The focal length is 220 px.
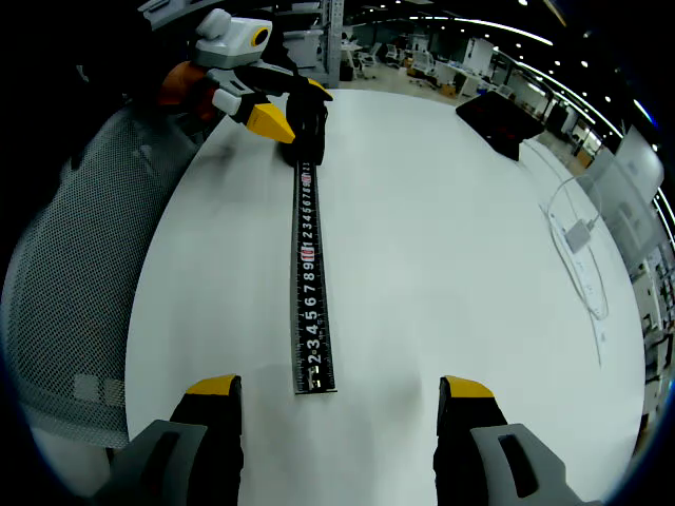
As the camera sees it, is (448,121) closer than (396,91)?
Yes

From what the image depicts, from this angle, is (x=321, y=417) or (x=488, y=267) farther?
(x=488, y=267)

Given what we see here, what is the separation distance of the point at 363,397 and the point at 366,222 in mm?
152

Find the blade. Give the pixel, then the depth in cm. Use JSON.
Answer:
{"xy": [307, 274], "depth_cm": 16.6}

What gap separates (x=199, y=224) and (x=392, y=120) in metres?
0.357

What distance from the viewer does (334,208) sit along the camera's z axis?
0.216 m

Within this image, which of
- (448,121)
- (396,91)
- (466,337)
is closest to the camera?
(466,337)

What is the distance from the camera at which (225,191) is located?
22.5cm

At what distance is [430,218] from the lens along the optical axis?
21.8 centimetres

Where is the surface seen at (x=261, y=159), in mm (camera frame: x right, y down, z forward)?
(-104, -144, 258)

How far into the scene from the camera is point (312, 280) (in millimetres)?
164

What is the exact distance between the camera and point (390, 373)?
0.145m

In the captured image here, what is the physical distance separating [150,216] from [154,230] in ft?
0.066

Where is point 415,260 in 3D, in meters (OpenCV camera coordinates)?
(0.067, -0.007, 0.191)

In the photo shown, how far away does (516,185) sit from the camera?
0.915 ft

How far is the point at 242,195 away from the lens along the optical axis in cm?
22.2

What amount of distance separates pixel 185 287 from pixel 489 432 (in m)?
0.231

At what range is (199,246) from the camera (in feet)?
0.612

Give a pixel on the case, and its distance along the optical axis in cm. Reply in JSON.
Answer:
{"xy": [308, 120], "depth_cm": 22.0}
